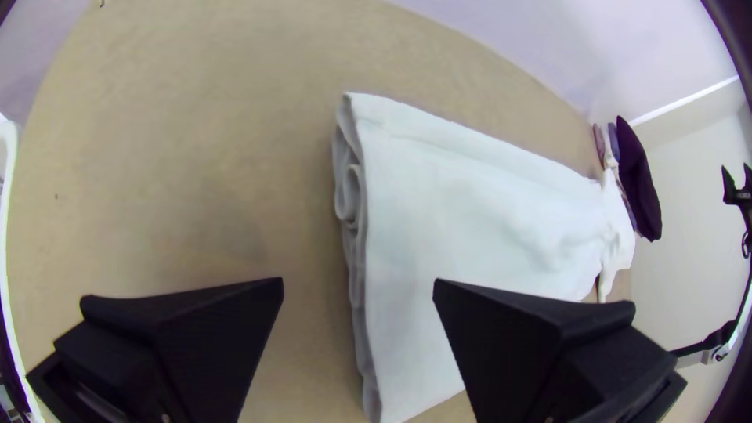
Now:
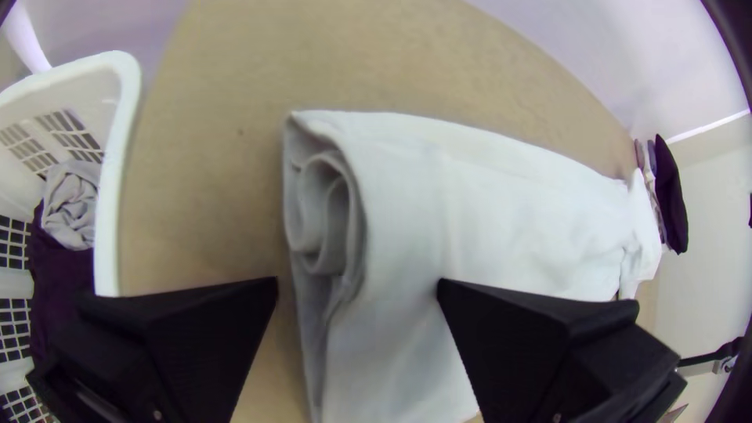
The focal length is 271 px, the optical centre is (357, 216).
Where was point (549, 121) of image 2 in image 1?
[446, 112]
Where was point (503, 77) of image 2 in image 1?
[368, 66]
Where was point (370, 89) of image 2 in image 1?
[156, 127]
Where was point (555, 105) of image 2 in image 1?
[463, 91]
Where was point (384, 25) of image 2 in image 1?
[199, 42]
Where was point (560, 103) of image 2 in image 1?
[473, 88]
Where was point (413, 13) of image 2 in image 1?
[246, 17]
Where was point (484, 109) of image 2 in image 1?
[318, 114]
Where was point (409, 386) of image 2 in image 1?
out of view
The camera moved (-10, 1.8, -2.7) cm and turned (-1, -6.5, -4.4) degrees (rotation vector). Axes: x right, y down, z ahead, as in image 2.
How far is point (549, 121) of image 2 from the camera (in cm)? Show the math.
In image 1: (446, 112)
Lens distortion: too large to triangulate
Depth ≈ 22.1 cm
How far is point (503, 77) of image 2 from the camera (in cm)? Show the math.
In image 1: (368, 66)
Lens distortion: too large to triangulate
Depth ≈ 20.3 cm
